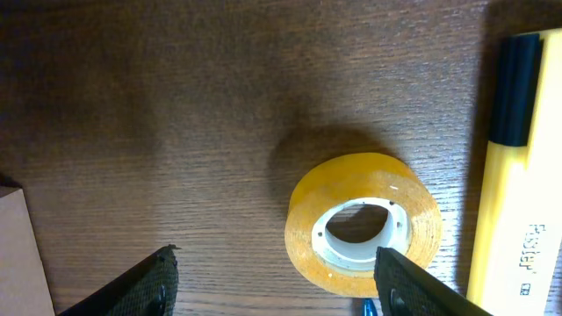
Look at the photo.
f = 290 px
Seen from the camera, the spot at (220, 124) lies at a depth of 11.5 cm.
The distance of the spot at (469, 119) from the spot at (156, 97) is about 11.9 cm.
Of the spot at (467, 186) and the spot at (145, 208), the camera is closer to the spot at (467, 186).
Of the spot at (469, 119) and the spot at (154, 221), the camera is closer to the spot at (469, 119).
Seen from the camera, the spot at (156, 97) lies at a depth of 11.4 cm.
The camera's distance to the spot at (172, 34) comes out to 10.5 cm.
